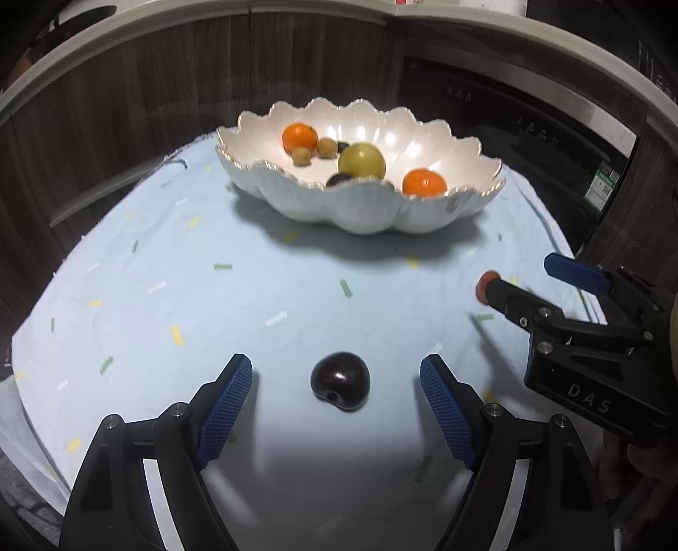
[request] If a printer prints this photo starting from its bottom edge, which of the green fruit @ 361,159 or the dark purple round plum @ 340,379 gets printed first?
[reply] the dark purple round plum
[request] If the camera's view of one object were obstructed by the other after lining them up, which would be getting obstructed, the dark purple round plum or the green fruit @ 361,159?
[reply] the green fruit
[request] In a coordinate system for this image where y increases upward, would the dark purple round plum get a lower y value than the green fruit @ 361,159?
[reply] yes
